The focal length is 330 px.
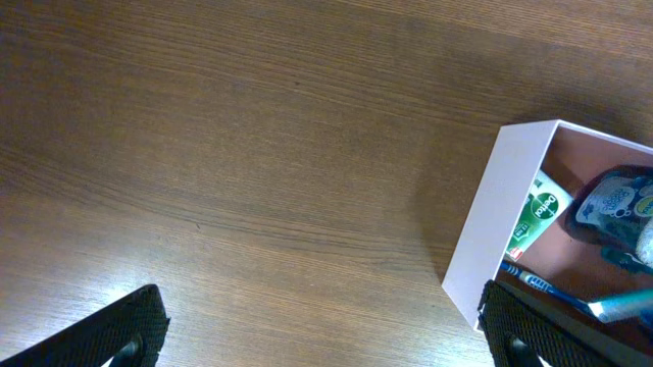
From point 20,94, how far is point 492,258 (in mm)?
532

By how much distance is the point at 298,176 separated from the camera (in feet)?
1.220

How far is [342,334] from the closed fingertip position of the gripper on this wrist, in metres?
0.328

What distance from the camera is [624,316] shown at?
0.368m

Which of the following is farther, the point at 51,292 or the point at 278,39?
the point at 51,292

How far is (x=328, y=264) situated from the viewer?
0.381m

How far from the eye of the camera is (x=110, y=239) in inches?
15.34

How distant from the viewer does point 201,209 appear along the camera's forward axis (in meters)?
0.381

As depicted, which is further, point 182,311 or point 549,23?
point 182,311

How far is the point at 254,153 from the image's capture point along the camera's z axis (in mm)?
371

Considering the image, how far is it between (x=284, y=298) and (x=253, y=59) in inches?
10.74

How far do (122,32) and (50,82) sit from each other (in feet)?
0.339

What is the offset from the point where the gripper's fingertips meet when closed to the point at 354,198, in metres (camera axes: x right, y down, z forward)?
(0.030, -0.018, 0.276)

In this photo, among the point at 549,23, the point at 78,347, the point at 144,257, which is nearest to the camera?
the point at 78,347

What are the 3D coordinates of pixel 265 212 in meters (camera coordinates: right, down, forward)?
(-0.071, 0.032, 0.378)

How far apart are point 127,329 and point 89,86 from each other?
39.8cm

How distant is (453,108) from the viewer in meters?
0.356

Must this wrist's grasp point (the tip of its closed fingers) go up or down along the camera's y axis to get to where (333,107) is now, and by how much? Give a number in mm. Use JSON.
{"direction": "up", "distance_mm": 118}

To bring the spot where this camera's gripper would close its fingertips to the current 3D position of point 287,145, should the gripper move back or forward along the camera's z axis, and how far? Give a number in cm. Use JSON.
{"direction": "forward", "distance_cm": 27.3}

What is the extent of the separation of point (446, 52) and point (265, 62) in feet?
0.637

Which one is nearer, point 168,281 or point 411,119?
point 411,119

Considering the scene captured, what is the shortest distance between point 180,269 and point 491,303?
37.7cm

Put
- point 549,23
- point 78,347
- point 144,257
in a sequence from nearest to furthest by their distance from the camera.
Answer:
1. point 78,347
2. point 549,23
3. point 144,257

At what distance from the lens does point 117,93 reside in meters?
0.371

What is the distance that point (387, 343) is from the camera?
38.8 cm

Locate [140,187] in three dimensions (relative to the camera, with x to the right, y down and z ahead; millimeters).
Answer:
(-218, 3, 381)

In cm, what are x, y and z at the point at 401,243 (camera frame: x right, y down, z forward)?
(8.2, 6.6, 37.5)
